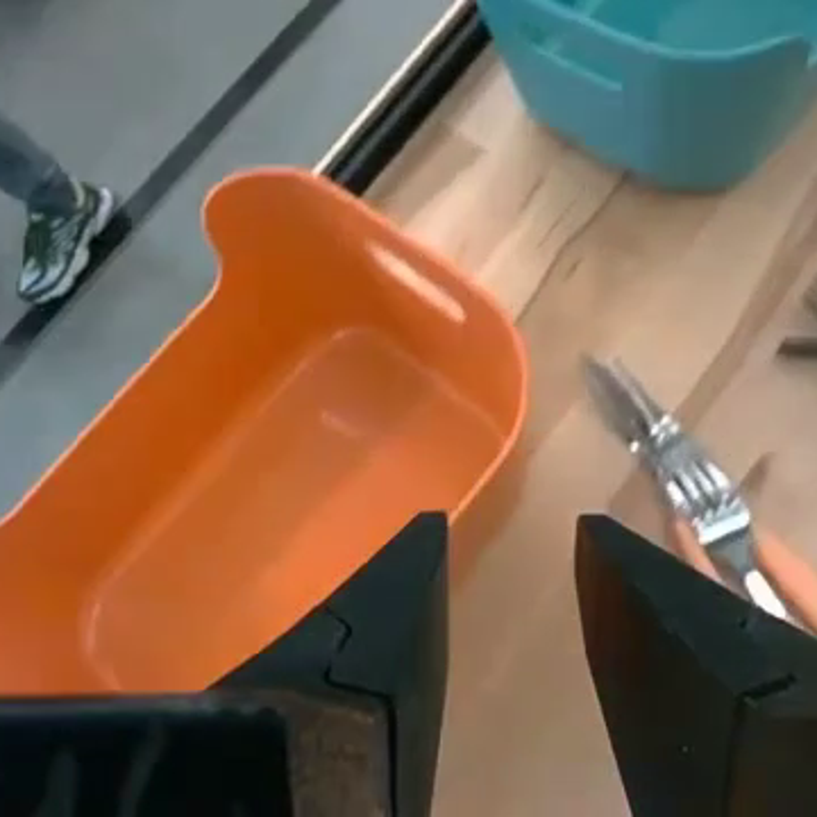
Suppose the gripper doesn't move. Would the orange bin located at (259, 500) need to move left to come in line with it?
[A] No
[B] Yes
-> A
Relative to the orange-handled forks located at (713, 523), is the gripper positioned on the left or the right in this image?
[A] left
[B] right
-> A
